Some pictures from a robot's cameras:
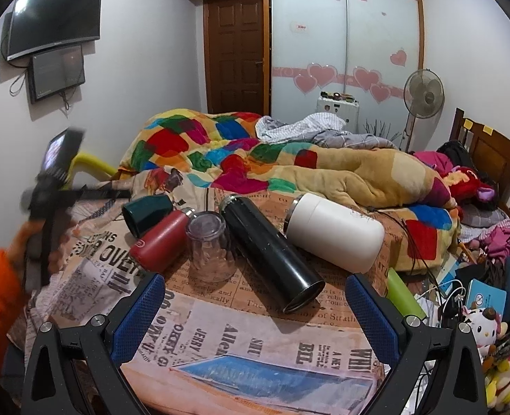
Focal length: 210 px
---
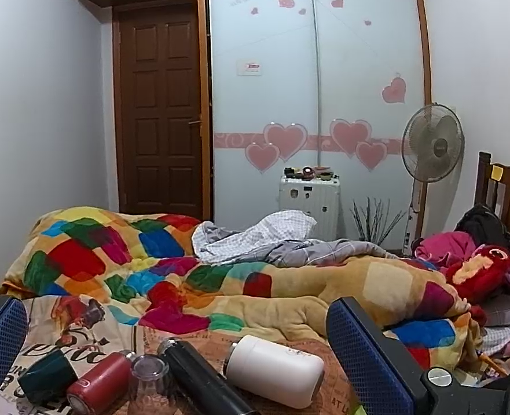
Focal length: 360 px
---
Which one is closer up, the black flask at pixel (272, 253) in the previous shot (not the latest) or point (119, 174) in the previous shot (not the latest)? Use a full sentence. From the camera's viewpoint, the closer of the black flask at pixel (272, 253) in the previous shot (not the latest) and point (119, 174) in the previous shot (not the latest) is the black flask at pixel (272, 253) in the previous shot (not the latest).
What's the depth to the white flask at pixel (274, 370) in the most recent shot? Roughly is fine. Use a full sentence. The white flask at pixel (274, 370) in the most recent shot sits 18 inches from the camera.
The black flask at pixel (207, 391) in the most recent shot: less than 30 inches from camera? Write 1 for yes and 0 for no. 1
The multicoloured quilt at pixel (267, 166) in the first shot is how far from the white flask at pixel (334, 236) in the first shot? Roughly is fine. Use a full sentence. The white flask at pixel (334, 236) in the first shot and the multicoloured quilt at pixel (267, 166) in the first shot are 21 inches apart.
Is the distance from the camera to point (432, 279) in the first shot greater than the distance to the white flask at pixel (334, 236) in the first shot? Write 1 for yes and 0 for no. 1
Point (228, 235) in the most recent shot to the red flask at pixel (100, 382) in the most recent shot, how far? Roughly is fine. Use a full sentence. Point (228, 235) in the most recent shot and the red flask at pixel (100, 382) in the most recent shot are 36 inches apart.
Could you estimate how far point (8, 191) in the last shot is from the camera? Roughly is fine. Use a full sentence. Point (8, 191) in the last shot lies at roughly 65 inches from the camera.
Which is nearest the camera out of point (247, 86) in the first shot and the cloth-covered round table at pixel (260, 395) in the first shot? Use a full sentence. Between point (247, 86) in the first shot and the cloth-covered round table at pixel (260, 395) in the first shot, the lens is nearest to the cloth-covered round table at pixel (260, 395) in the first shot.
